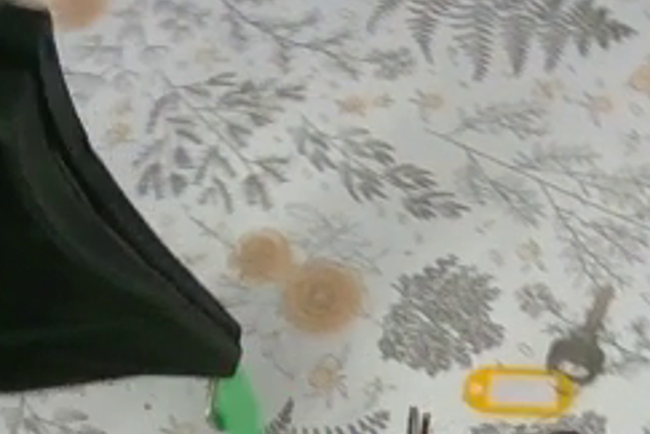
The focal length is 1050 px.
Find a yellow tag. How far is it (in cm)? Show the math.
Position in the image: (504, 392)
Opposite edges: (464, 392), (573, 392)
Size in the image = 573 - 464 = 109 px
True size ≈ 4.9 cm
Distance from the camera = focal length · true size / size in the image = 1050 · 4.9 / 109 = 47.2 cm
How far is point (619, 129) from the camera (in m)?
0.53
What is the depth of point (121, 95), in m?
0.58
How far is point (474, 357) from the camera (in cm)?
47.9
